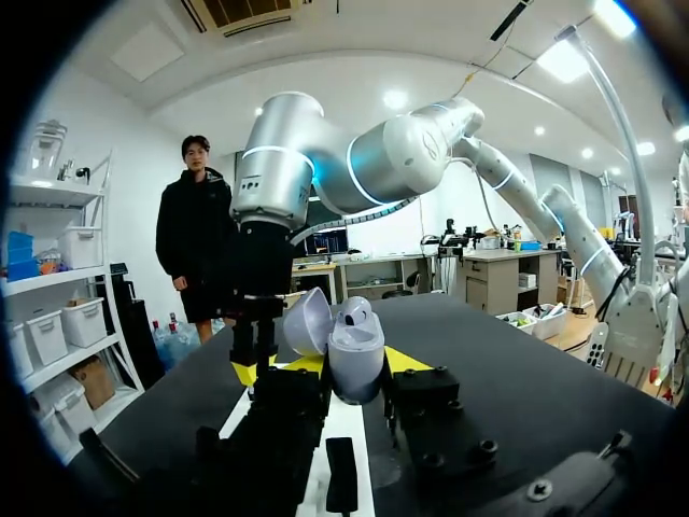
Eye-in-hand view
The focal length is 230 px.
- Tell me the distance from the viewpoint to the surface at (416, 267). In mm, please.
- 2729 mm
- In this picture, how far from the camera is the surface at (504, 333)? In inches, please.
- 13.9 in
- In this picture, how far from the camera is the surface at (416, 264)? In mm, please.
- 2727 mm
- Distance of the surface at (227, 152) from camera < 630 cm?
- yes
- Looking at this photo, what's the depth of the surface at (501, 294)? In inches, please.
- 62.6 in
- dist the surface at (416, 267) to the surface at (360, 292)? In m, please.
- 0.752 m
